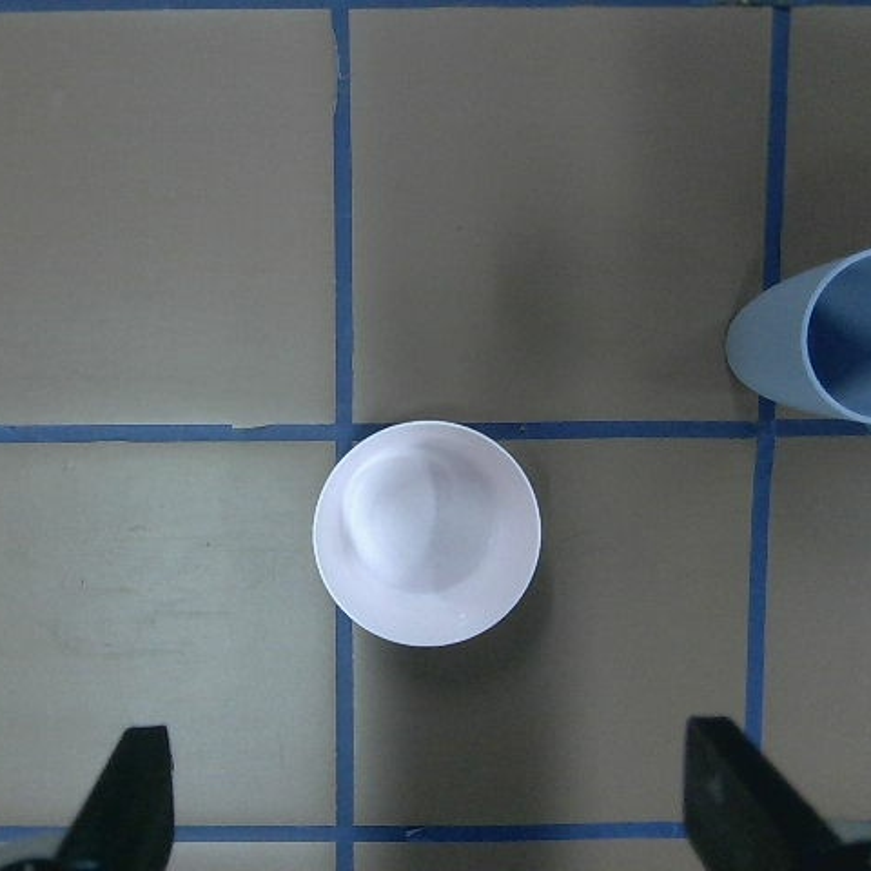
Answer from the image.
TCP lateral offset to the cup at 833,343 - Right by 24.5 centimetres.
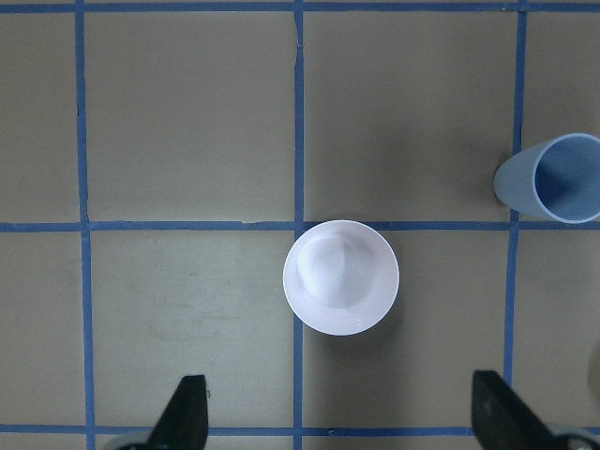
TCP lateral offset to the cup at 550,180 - Right by 25.0 centimetres.
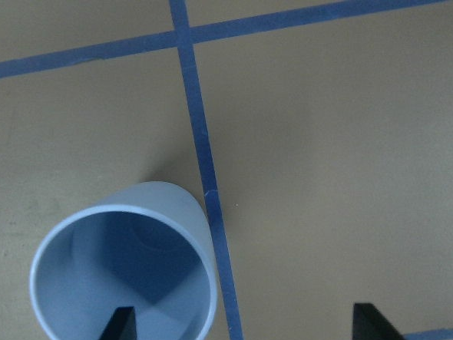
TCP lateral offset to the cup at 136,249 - Left by 6.7 centimetres.
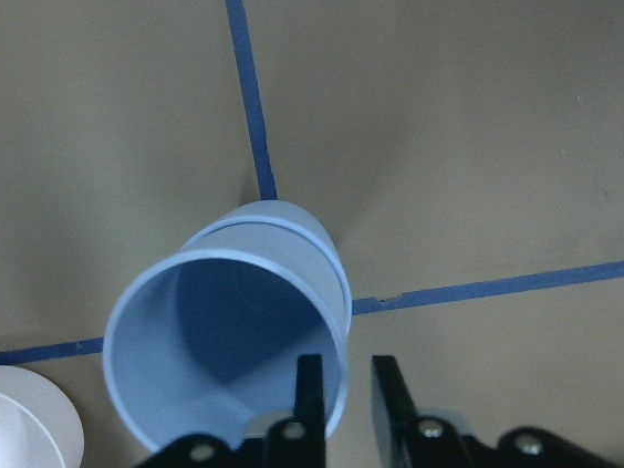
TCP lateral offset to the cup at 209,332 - Left by 5.6 centimetres.
